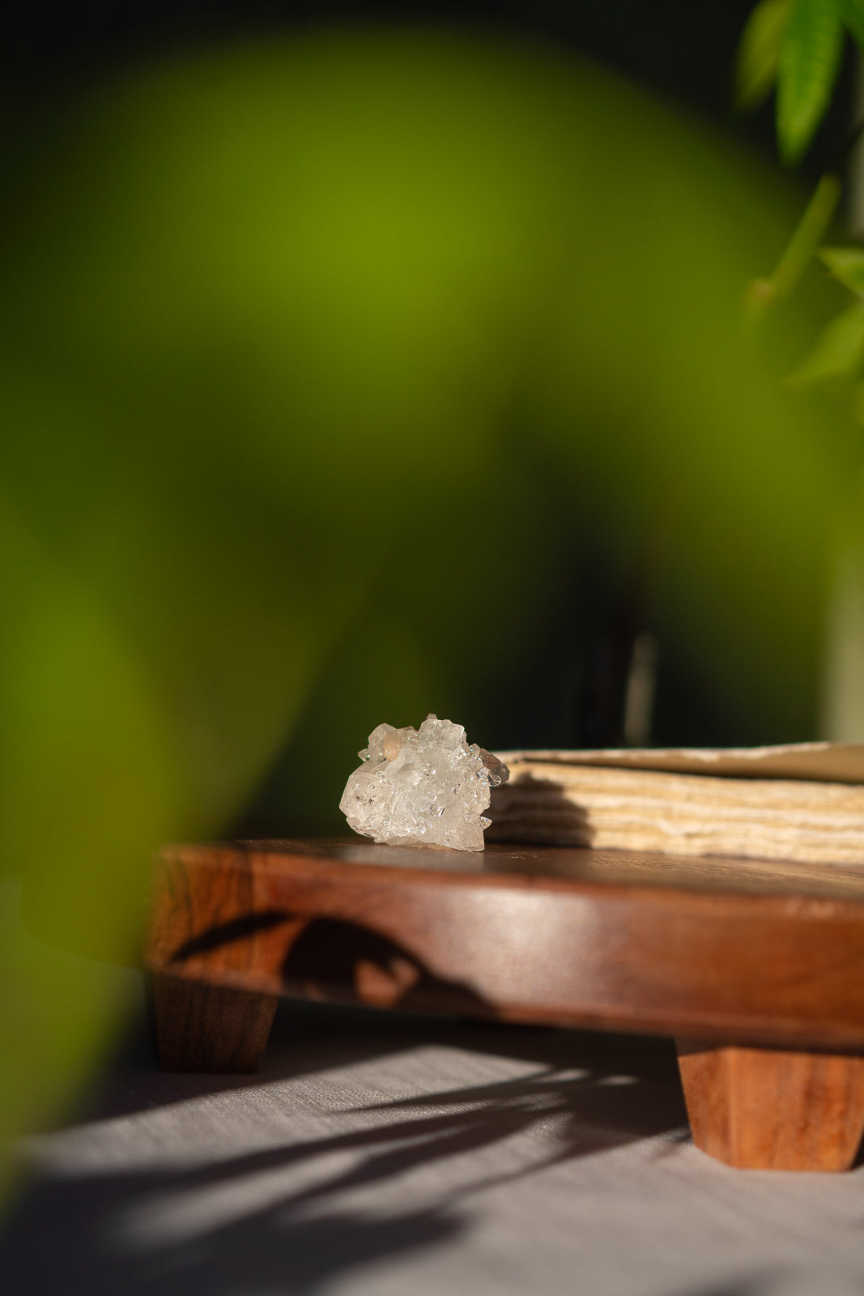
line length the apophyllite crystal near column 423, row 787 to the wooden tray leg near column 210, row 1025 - 4.2 inches
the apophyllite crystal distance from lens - 15.8 inches
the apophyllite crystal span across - 1.8 inches
